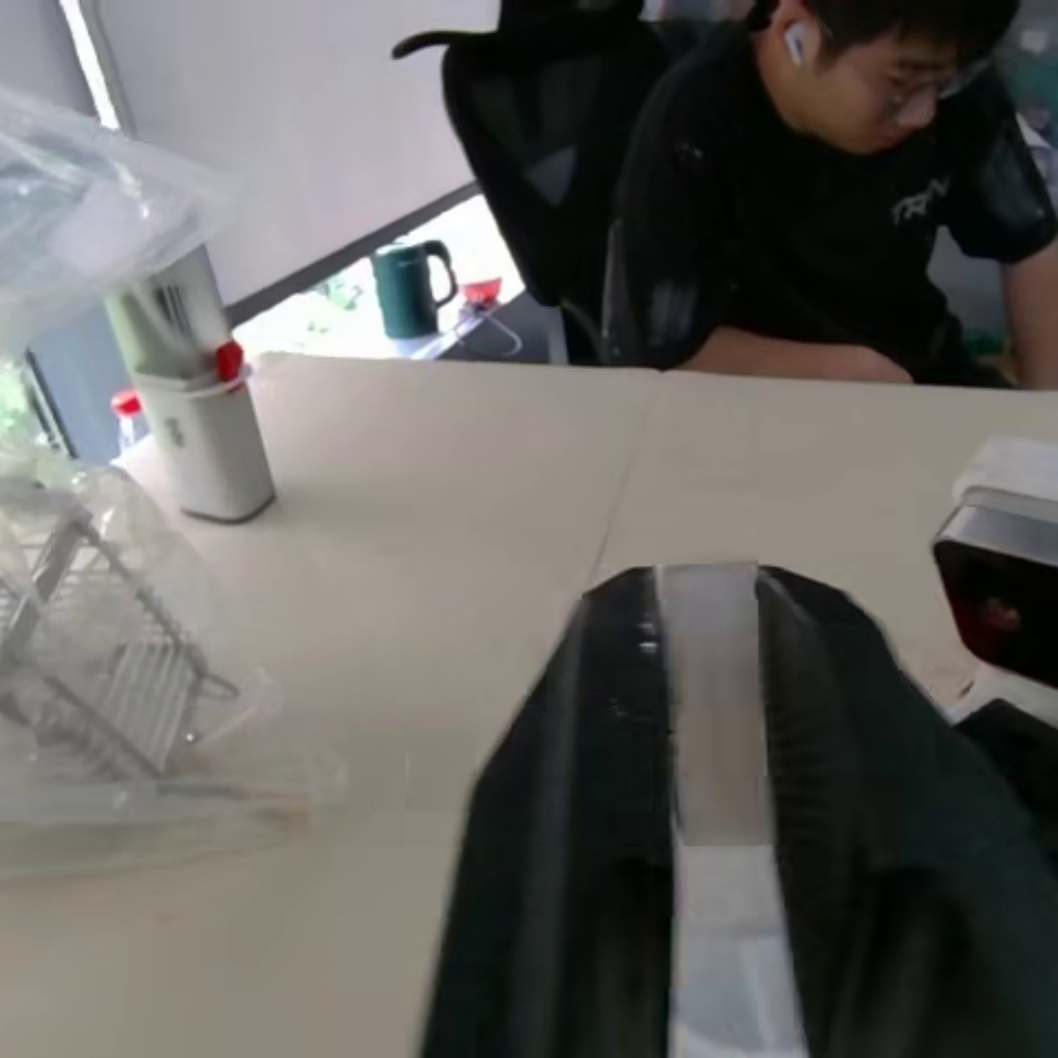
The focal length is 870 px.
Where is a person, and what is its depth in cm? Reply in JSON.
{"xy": [838, 199], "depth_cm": 90.2}
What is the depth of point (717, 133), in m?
0.869
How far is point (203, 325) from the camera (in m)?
0.496
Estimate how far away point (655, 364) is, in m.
0.923
